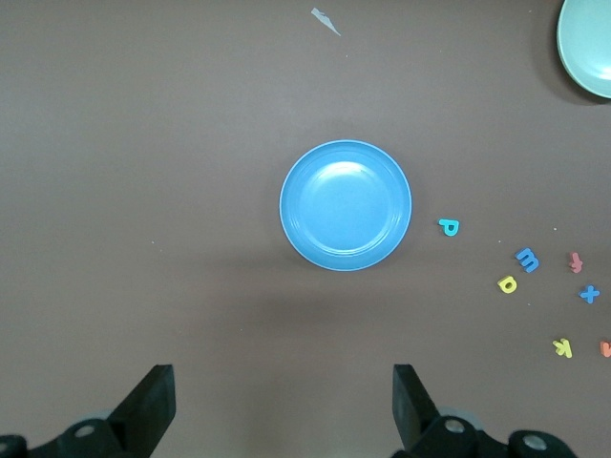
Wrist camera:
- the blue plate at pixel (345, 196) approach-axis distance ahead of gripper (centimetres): 41.4
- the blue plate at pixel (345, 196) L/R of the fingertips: right
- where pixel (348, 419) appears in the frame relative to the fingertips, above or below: below
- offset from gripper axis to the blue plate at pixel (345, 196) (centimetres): right by 6.6; up by 8.3
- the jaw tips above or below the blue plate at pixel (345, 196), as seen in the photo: below
